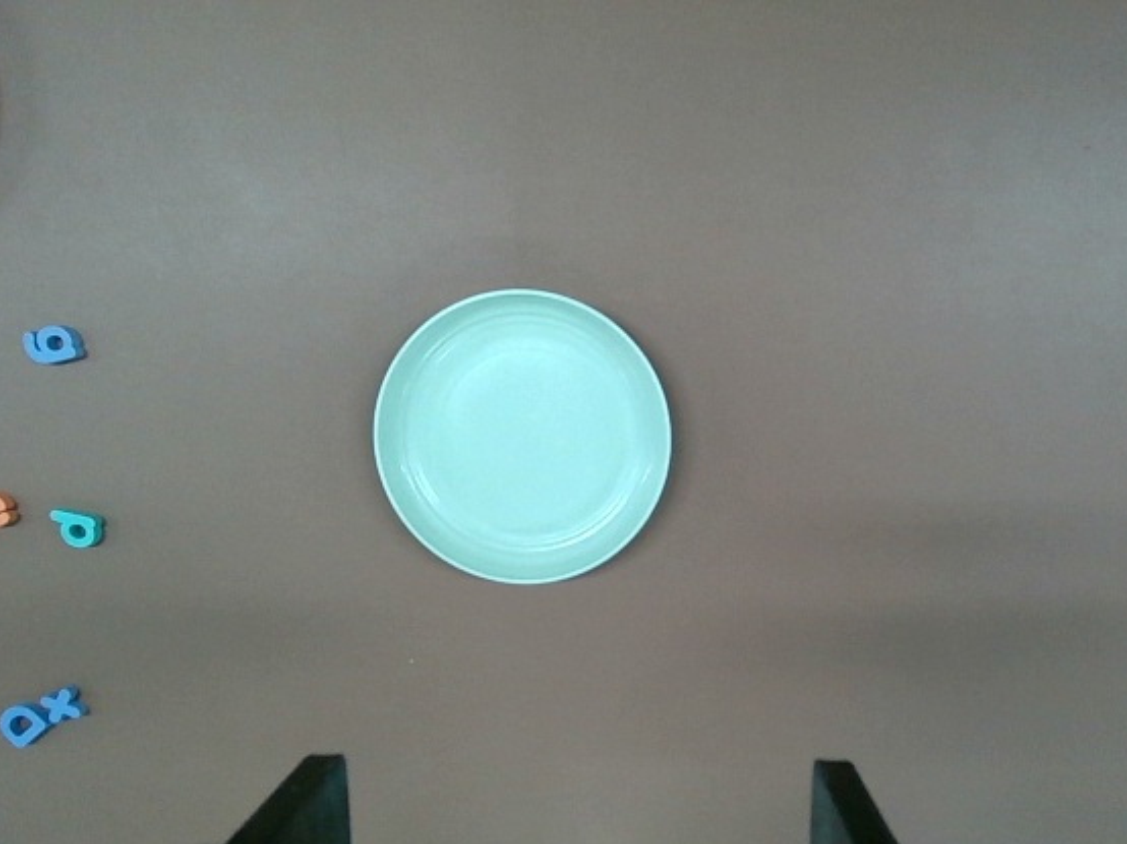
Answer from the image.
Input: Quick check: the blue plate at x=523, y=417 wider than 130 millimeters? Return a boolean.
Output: True
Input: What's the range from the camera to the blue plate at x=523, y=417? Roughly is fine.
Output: 21 inches
